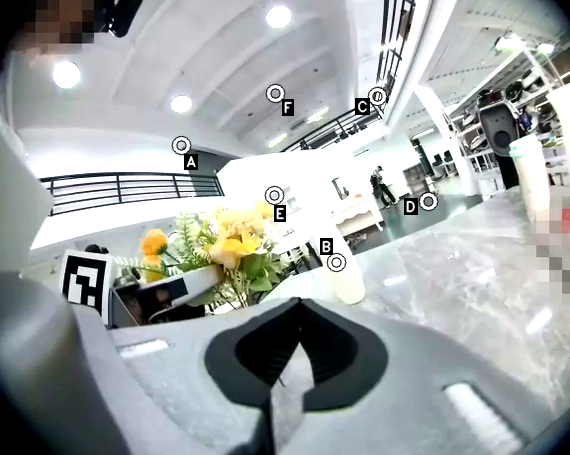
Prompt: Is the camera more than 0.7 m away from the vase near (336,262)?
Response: no

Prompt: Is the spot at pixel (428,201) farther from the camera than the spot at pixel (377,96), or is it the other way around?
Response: the spot at pixel (377,96)

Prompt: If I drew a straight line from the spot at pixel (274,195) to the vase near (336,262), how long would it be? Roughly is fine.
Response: about 3.9 m

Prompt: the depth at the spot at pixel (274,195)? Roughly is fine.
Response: about 4.1 m

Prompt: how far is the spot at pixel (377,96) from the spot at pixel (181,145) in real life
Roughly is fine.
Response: about 7.2 m

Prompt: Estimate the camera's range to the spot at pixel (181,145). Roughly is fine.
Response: about 4.4 m

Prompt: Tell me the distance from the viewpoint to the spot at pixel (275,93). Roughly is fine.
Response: about 5.1 m

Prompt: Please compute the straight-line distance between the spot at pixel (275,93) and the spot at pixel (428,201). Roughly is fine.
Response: about 7.0 m

